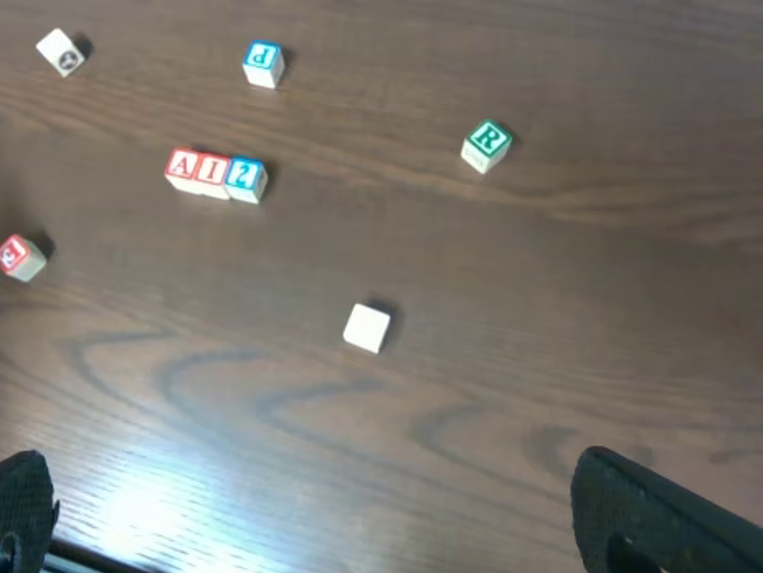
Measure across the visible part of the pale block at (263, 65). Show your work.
Actual size ≈ 4.2 cm
Opposite edges: (257, 85), (271, 43)
Size in the image = √((271 − 257)² + (85 − 43)²) = 44 px
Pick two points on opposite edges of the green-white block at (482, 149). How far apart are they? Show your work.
Actual size ≈ 4.0 cm
Opposite edges: (469, 163), (502, 129)
Size in the image = √((502 − 469)² + (163 − 129)²) = 47 px
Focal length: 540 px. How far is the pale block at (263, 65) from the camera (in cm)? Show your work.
Distance from the camera = focal length × actual size / size in the image = 540 × 4.2 / 44 = 51.5 cm
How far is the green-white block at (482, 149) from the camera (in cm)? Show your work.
Distance from the camera = focal length × actual size / size in the image = 540 × 4.0 / 47 = 46.0 cm
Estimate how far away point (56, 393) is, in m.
0.50
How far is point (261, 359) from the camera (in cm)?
48.3
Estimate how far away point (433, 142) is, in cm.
51.0
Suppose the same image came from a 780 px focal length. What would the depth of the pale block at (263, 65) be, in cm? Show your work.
Distance from the camera = focal length × actual size / size in the image = 780 × 4.2 / 44 = 74.5 cm
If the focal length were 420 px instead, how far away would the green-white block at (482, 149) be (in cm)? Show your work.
Distance from the camera = focal length × actual size / size in the image = 420 × 4.0 / 47 = 35.7 cm
